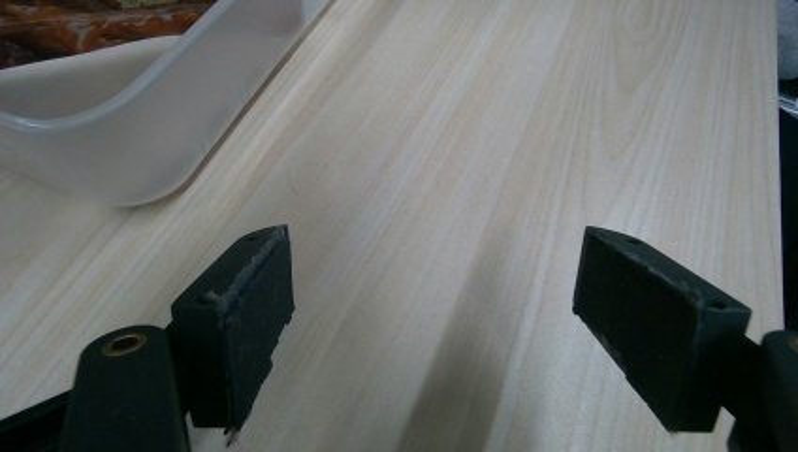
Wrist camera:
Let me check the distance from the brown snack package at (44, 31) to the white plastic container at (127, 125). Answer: They're about 8.9 centimetres apart.
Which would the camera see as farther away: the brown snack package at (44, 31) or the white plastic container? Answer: That would be the brown snack package.
